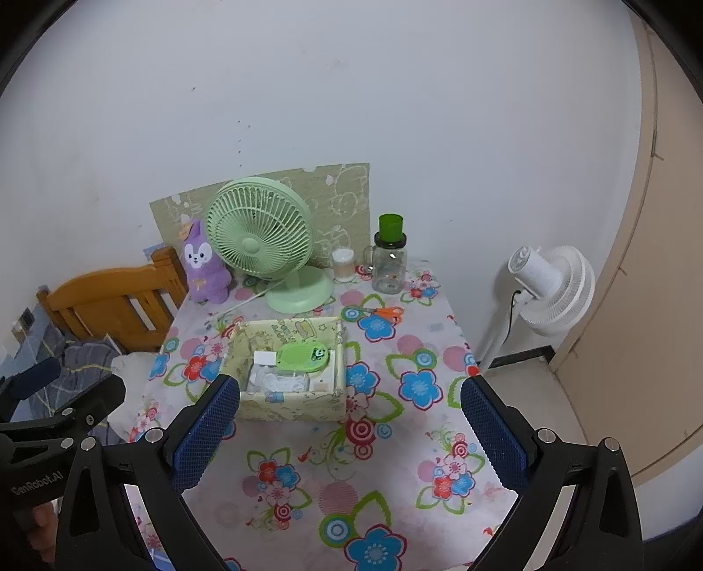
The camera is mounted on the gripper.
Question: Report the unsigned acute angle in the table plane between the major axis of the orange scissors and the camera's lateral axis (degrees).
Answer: ~20°.

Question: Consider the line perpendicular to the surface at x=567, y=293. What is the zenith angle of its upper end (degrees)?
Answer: ~58°.

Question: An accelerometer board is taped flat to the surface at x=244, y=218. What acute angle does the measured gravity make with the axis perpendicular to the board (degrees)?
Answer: ~86°.

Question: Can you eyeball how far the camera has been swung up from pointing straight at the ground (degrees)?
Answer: ~52°.

